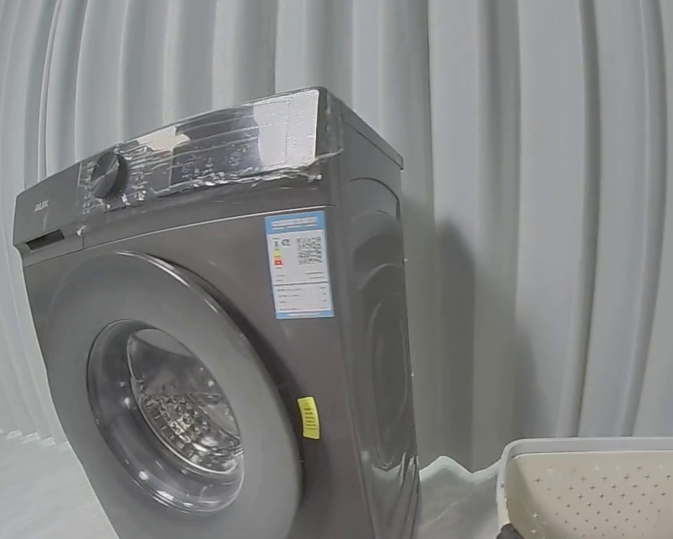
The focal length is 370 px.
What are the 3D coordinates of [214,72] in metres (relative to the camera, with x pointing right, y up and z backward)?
(-0.359, 0.550, -1.056)

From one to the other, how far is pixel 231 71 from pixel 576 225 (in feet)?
3.066

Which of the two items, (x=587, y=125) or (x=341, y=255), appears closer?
(x=341, y=255)

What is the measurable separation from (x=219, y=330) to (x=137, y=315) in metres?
0.141

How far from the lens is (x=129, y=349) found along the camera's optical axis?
57.6 cm

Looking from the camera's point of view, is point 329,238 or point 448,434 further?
point 448,434

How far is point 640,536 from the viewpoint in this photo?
402 millimetres

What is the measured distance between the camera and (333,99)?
0.402 metres

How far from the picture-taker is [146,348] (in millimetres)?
593

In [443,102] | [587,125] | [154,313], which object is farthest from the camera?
[443,102]

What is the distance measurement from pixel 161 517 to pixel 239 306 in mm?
432

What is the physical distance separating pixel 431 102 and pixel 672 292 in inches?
31.27

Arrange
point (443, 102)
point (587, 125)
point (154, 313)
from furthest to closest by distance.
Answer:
point (443, 102)
point (587, 125)
point (154, 313)

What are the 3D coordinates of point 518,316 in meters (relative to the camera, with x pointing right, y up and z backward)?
(0.464, -0.110, -0.888)

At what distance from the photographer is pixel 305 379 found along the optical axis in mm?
422

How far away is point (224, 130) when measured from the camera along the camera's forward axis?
42.2cm

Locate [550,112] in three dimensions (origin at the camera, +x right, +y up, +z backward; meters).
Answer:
(0.468, 0.399, -0.782)

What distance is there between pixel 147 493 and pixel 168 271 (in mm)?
400

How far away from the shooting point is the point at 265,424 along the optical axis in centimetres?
40.5

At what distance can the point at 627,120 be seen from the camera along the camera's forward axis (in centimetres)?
71.3

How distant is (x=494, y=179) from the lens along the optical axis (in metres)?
0.823

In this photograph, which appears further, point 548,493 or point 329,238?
point 548,493

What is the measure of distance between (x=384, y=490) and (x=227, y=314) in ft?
1.070
